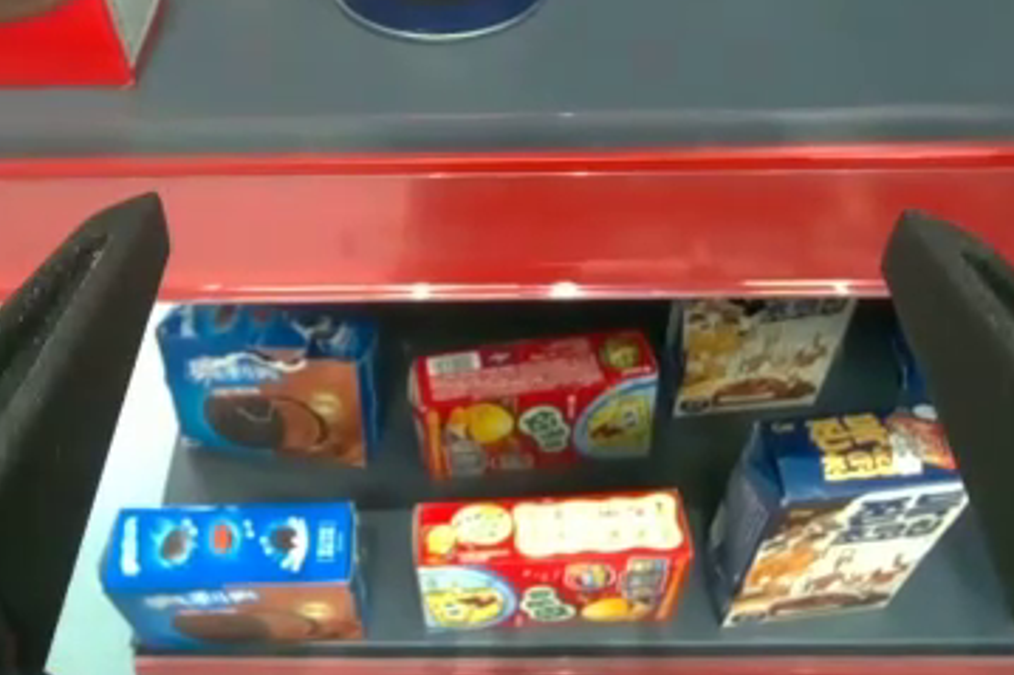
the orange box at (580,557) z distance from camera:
528 mm
